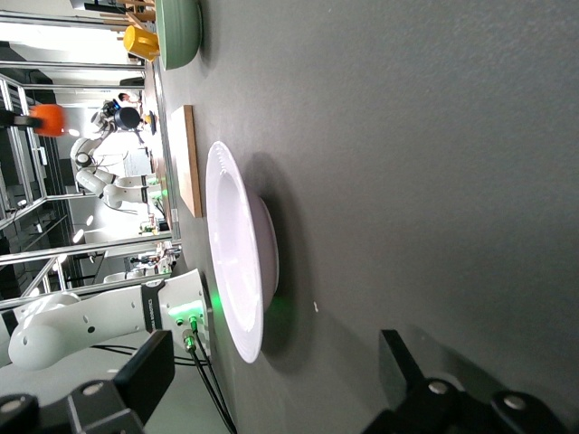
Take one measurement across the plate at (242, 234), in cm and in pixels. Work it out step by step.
Actual span ≈ 16.7 cm
Opposite edges: (225, 146), (261, 345)
Span in the image = sqrt((261 - 225)^2 + (345 - 146)^2) = 202 px
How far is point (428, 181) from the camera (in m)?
0.142
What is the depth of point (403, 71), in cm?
14.8
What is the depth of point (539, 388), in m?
0.109
